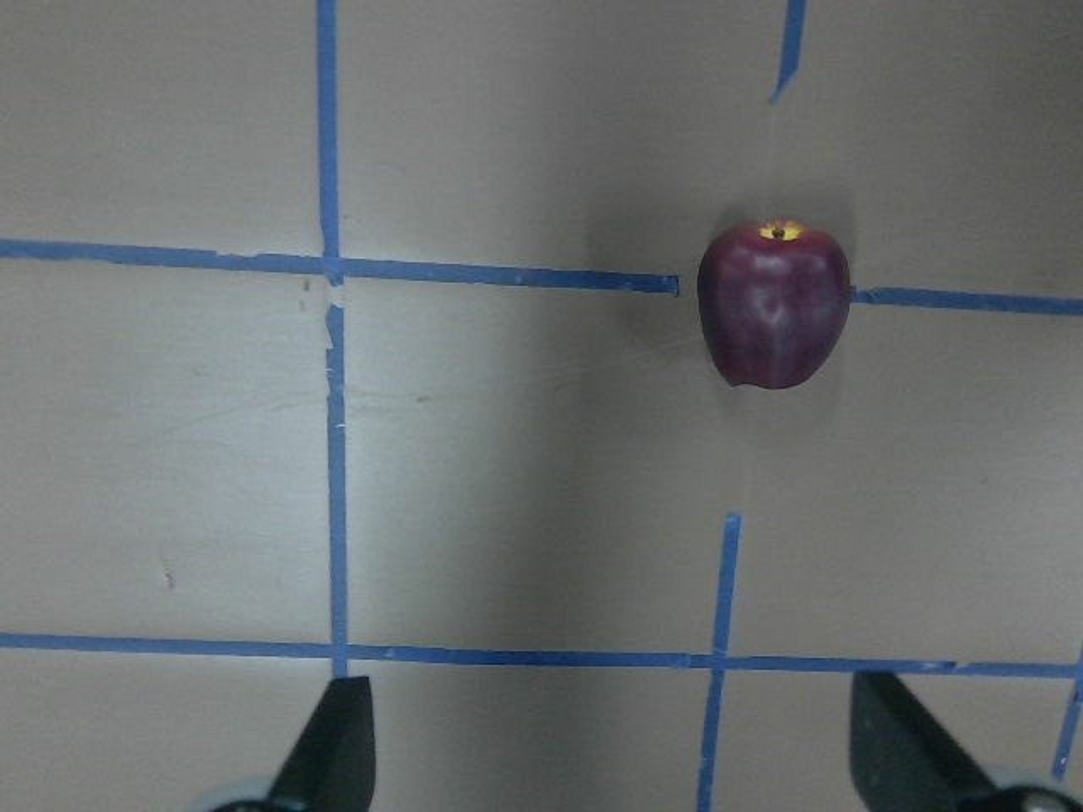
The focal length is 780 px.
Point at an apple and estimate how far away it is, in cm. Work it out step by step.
Pixel: (772, 286)
Edges: (774, 220), (774, 388)
Span in the image = 388 - 220 = 168 px
True span ≈ 8.6 cm
Depth = focal length * true span / span in the image = 780 * 8.6 / 168 = 39.9 cm
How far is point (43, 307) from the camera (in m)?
0.434
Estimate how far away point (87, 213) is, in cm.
42.3
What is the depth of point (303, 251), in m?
0.432
